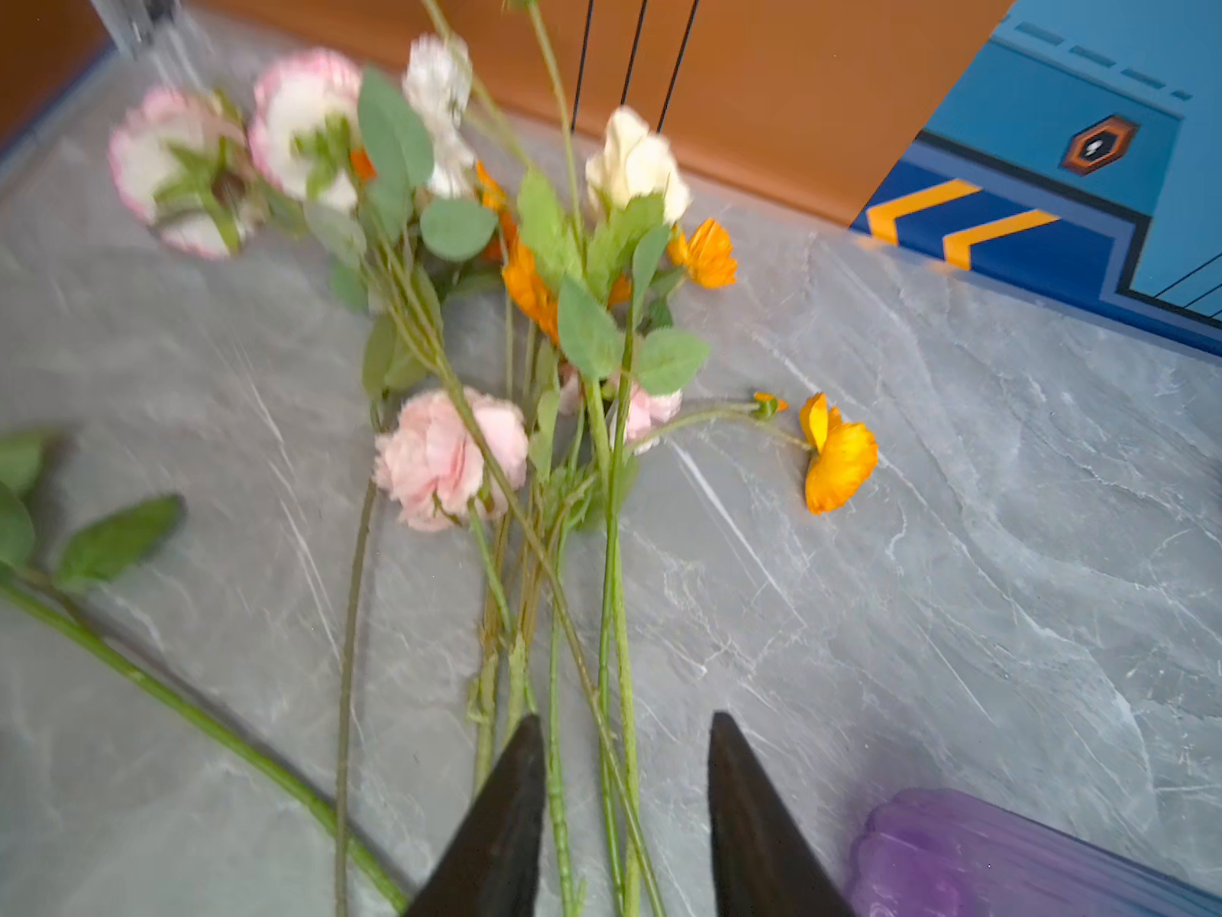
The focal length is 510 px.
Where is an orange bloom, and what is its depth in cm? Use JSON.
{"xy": [847, 453], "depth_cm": 32.7}
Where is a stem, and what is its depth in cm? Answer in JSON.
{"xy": [22, 600], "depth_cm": 21.5}
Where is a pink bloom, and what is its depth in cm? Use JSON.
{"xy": [429, 460], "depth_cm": 23.8}
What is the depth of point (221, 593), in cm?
24.3
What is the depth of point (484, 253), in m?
0.323
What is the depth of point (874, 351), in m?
0.414
